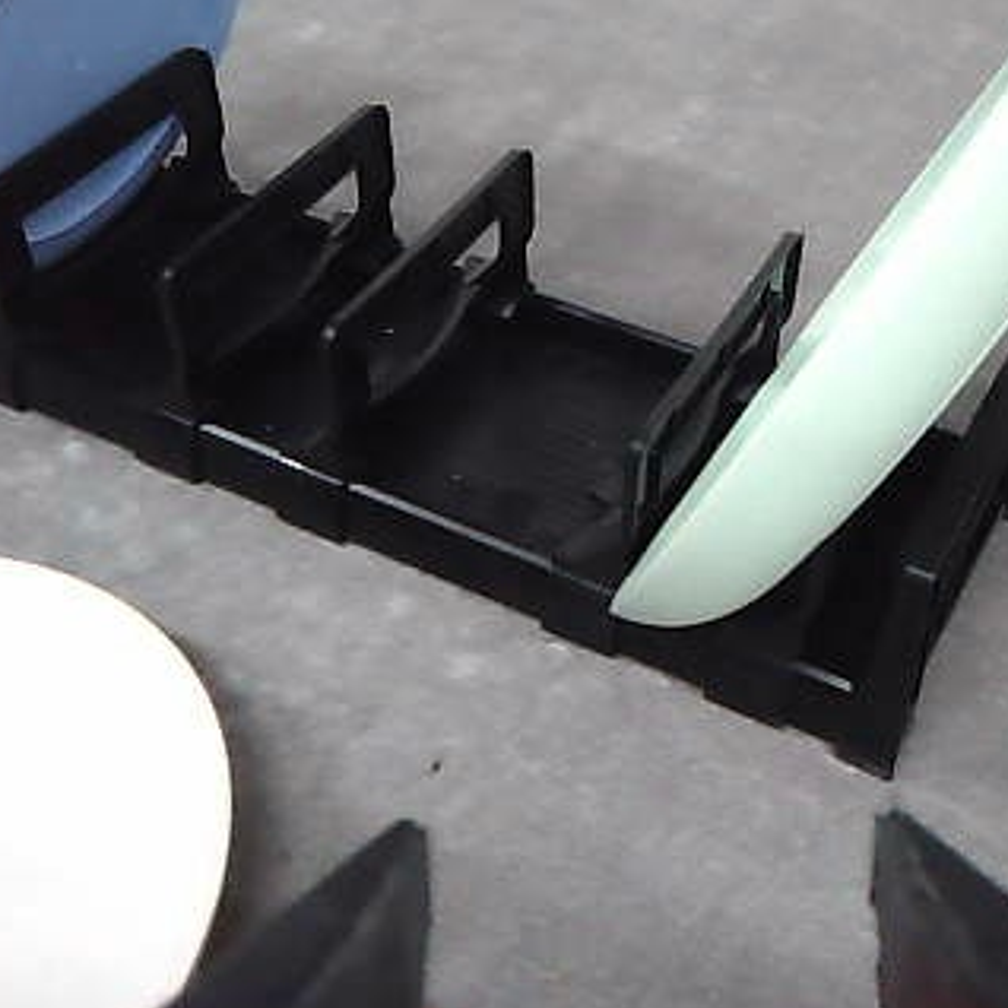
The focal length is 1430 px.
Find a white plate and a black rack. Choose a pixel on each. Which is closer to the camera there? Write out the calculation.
White plate: at (914, 318), depth: about 26.2 cm
Black rack: at (420, 407), depth: about 45.6 cm
Depths: 26.2 < 45.6
Closer to the camera: white plate
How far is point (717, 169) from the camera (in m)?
0.56
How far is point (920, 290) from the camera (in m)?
0.26
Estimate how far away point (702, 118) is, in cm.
58.8
